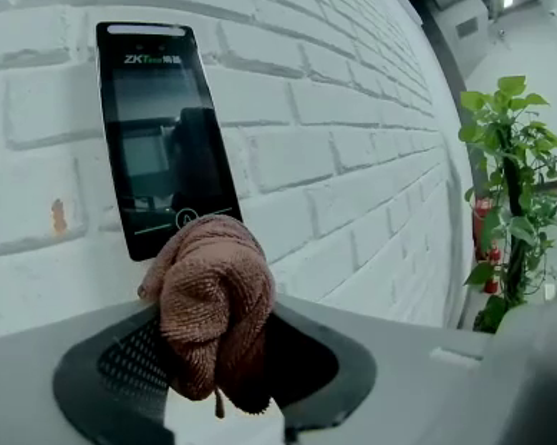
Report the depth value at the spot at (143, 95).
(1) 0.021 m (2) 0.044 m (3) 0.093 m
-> 3
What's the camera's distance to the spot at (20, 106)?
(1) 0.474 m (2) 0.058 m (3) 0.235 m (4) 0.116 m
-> 2
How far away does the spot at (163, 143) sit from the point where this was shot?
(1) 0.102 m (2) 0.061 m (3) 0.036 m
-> 1
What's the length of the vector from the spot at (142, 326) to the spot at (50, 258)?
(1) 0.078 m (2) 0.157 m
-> 1
